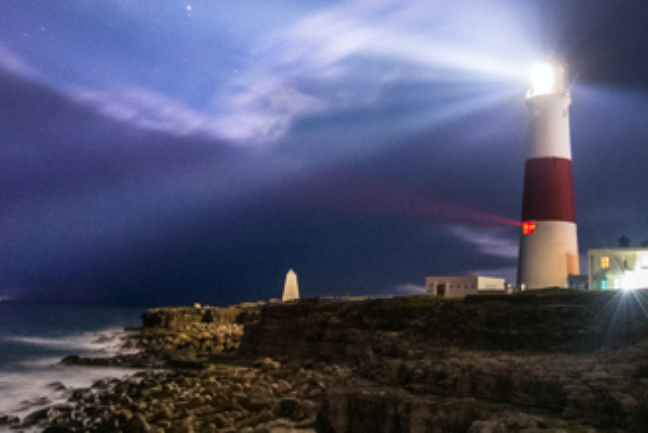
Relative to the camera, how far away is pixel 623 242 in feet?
130

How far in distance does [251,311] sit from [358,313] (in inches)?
1758

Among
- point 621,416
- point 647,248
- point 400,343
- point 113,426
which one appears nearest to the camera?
point 621,416

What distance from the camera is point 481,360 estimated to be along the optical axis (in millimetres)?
10602

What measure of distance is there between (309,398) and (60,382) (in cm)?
2581

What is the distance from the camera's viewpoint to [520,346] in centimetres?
1184

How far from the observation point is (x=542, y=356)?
10567 mm

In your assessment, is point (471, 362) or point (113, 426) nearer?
point (471, 362)

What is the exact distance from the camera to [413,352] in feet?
41.9

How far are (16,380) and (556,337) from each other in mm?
39531

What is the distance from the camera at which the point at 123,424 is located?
20794 millimetres

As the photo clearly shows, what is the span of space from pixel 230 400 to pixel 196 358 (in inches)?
751

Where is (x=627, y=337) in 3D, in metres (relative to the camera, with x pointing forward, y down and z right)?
(10.46, 1.83, 4.51)

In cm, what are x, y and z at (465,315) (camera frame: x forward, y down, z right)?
(1389, 202, 281)

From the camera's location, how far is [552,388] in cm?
875

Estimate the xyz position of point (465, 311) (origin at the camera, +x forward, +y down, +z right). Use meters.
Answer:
(14.14, 1.98, 2.86)

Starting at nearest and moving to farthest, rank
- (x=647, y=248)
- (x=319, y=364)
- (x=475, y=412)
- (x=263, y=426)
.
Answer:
1. (x=475, y=412)
2. (x=263, y=426)
3. (x=319, y=364)
4. (x=647, y=248)

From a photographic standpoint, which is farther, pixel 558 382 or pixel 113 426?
pixel 113 426

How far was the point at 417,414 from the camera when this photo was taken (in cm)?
952

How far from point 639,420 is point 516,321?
5.16 m

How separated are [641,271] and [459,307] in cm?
2636

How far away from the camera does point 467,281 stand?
149 ft

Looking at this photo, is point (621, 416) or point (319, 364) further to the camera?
point (319, 364)
